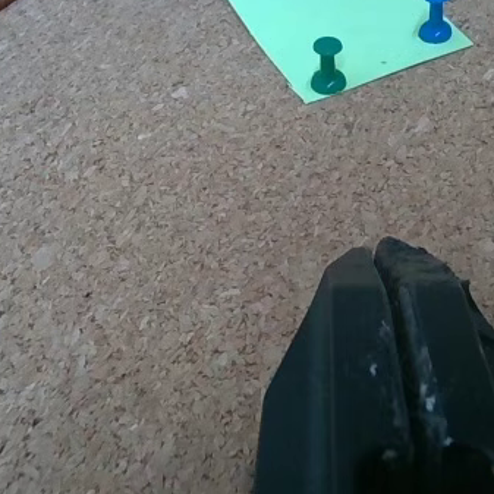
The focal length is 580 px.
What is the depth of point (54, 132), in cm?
14.0
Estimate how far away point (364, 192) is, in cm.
12.2
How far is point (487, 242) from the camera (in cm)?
11.1
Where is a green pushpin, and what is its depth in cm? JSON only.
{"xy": [326, 65], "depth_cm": 14.1}
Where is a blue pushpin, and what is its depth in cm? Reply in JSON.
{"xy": [434, 13], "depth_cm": 15.1}
